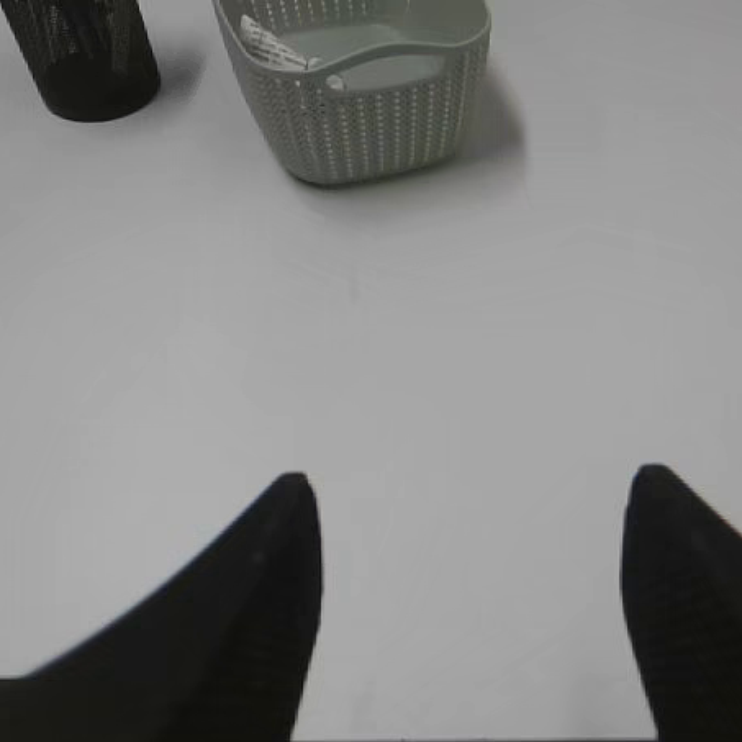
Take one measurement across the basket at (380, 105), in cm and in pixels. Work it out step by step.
Actual span ≈ 13.3 cm
Edge pixels: (243, 92), (475, 92)
Apparent span = 475 - 243 = 232 px
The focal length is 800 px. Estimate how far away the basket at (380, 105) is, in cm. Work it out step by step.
Depth = focal length · actual span / apparent span = 800 · 13.3 / 232 = 45.9 cm
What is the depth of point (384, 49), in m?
0.43
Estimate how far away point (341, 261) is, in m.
0.46
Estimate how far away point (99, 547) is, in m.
0.35
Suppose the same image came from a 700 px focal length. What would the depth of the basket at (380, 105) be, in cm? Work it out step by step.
Depth = focal length · actual span / apparent span = 700 · 13.3 / 232 = 40.1 cm
